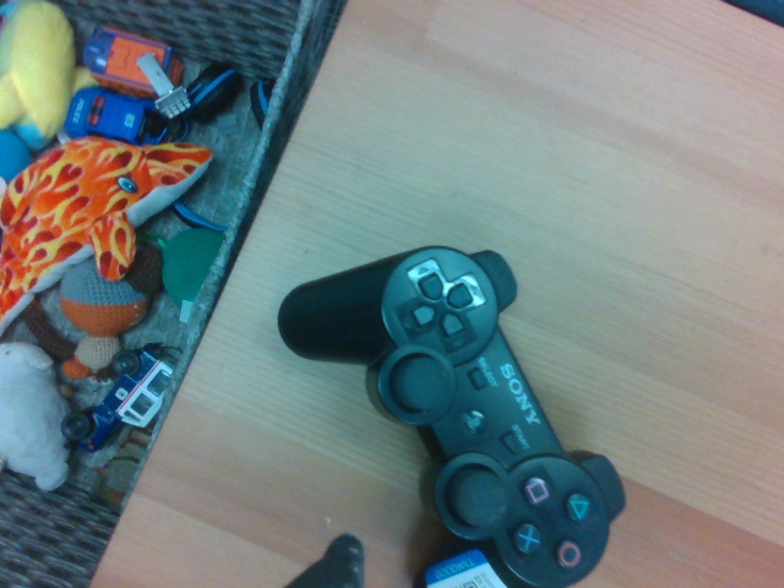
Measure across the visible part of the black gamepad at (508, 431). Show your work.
True size ≈ 13.7 cm
Opposite edges: (363, 266), (606, 542)
Size in pixels = √((606 − 363)² + (542 − 266)²) = 368 px
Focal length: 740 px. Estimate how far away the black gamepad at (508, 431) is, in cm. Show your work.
Depth = focal length × true size / size in pixels = 740 × 13.7 / 368 = 27.5 cm
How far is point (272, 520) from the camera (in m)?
0.313
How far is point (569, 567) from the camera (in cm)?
27.3
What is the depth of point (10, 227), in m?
0.703
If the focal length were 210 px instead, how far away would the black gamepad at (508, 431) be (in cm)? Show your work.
Depth = focal length × true size / size in pixels = 210 × 13.7 / 368 = 7.8 cm
